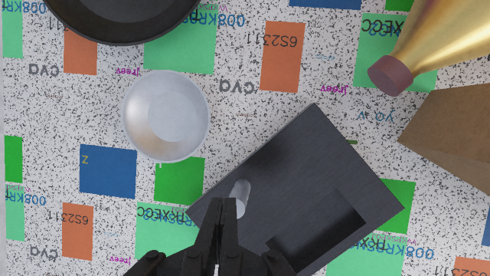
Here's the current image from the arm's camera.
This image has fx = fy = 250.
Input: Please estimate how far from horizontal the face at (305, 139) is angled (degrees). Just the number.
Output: 0
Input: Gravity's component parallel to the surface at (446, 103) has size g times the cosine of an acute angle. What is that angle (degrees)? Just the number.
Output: 0
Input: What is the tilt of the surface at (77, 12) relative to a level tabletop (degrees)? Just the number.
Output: 21
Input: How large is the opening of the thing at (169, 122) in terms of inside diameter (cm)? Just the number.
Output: 8.0
